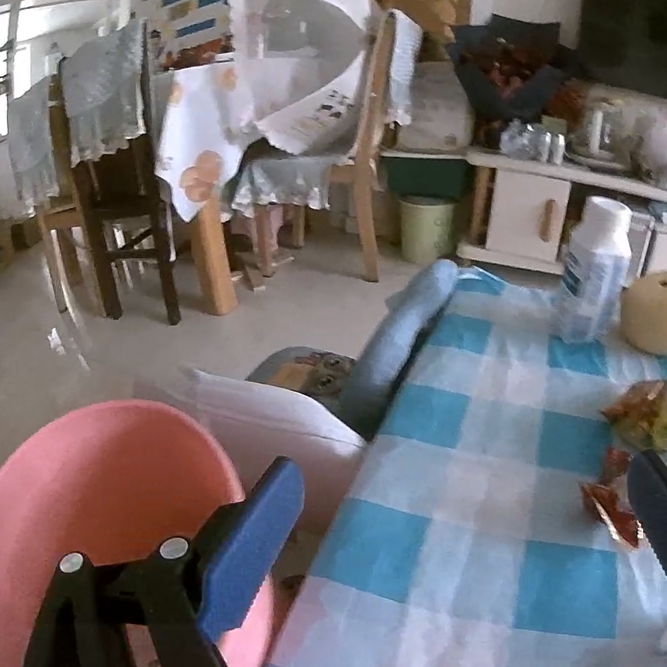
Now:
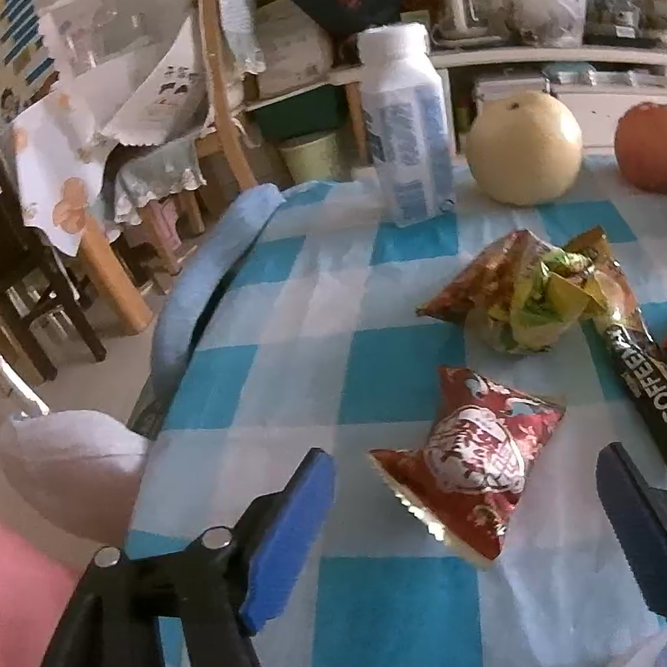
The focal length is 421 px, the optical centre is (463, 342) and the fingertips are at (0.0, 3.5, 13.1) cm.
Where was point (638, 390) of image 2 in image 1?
out of view
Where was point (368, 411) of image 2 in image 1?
[557, 462]
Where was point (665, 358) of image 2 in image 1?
out of view
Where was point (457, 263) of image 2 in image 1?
[609, 384]
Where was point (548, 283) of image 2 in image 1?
out of view
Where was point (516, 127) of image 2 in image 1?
[664, 301]
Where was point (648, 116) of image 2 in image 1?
out of view
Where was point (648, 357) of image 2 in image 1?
out of view
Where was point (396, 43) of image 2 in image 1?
[614, 221]
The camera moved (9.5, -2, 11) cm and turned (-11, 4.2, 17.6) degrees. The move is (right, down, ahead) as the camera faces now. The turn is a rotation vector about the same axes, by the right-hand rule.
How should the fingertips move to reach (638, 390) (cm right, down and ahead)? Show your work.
Same point in image 1: out of view, so can't triangulate
Estimated depth ≈ 15.5 cm
Right of the camera ≈ 6.9 cm
Down from the camera ≈ 1.9 cm
Offset = (right, down, depth) - fingertips = (6.9, 1.9, 15.5) - (0.0, 3.5, 13.1) = (6.9, -1.6, 2.4) cm
Between the fingers? no
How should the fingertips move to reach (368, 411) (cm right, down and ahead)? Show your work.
Same point in image 1: (557, 462)
Lens distortion: small
Without the rotation = (557, 462) rotated by (11, -4.2, -17.6) degrees = (542, 351)
Parallax in x = 542 - 368 = 174 px
Pixels from centre = 542 - 463 = 79 px
Depth = (focal length × move right - pixels from centre × move ahead) / parallax = (421 × 9.5 - 79 × 11) / 174 = (3999.5 - 869) / 174 = 3130.5 / 174 = 18.0 cm
Right of the camera = (x - centre x) × depth / focal length = (368 - 463) × 18.0 / 421 = -4.1 cm
Down from the camera = (y - centre y) × depth / focal length = (411 - 342) × 18.0 / 421 = 3.0 cm
Offset = (right, down, depth) - fingertips = (-4.1, 3.0, 18.0) - (0.0, 3.5, 13.1) = (-4.1, -0.5, 4.9) cm
Between the fingers? no
